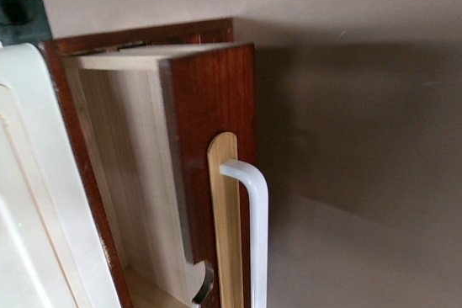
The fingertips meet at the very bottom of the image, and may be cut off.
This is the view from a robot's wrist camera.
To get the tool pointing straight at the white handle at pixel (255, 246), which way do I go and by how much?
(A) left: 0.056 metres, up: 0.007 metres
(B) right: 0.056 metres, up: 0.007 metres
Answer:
(B)
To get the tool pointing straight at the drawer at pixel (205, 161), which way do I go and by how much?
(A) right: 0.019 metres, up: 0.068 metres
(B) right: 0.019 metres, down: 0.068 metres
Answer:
(A)
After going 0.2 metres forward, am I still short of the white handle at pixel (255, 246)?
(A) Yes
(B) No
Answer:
(B)
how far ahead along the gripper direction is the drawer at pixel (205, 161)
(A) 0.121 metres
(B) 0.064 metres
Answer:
(B)
